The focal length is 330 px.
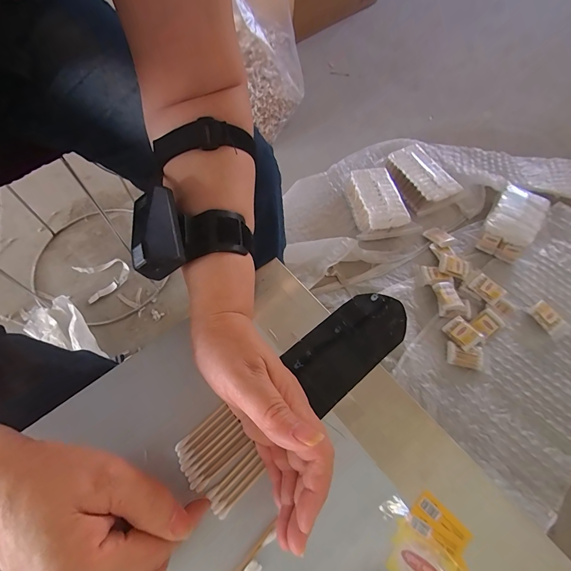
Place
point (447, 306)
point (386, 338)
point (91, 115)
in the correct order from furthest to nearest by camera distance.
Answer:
1. point (447, 306)
2. point (91, 115)
3. point (386, 338)

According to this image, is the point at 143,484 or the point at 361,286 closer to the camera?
the point at 143,484

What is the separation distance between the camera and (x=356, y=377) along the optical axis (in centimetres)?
28.4

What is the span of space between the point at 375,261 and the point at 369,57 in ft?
3.27

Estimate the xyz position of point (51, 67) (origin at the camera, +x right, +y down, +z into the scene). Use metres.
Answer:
(-0.252, -0.235, 0.354)

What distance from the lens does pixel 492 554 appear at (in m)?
0.23

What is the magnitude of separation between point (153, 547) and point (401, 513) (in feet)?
0.54

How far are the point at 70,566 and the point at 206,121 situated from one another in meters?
0.30

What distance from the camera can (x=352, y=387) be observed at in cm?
27.9

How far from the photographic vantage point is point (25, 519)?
164 mm

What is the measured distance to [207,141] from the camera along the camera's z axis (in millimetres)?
272

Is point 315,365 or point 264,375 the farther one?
point 315,365

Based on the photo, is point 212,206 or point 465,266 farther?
point 465,266

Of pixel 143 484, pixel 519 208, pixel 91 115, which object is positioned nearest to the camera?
pixel 143 484

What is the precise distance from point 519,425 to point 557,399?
0.12 m

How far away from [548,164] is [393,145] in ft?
1.65

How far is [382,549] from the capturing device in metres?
0.23

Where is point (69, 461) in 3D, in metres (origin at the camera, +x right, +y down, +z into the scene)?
(-0.122, 0.100, 0.185)

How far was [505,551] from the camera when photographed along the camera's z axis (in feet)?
0.75

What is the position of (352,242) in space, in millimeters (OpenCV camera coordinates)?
(174, -113, 850)

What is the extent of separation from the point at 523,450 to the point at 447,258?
449mm

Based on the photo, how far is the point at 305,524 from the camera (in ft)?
0.63

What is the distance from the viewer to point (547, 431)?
687 mm
